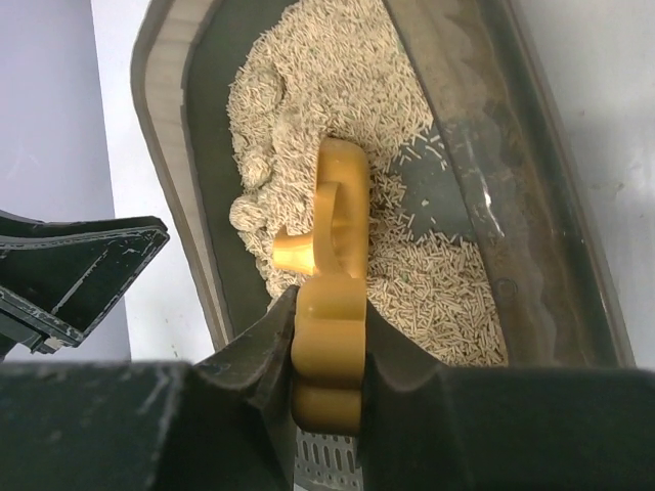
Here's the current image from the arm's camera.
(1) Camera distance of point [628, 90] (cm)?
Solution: 18 centimeters
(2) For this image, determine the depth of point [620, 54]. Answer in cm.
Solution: 18 centimeters
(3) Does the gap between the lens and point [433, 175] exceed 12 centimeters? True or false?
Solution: true
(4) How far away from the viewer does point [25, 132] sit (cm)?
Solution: 64 centimeters
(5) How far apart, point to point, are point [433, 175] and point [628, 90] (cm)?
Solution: 10 centimeters
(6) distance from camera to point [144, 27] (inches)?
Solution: 10 inches
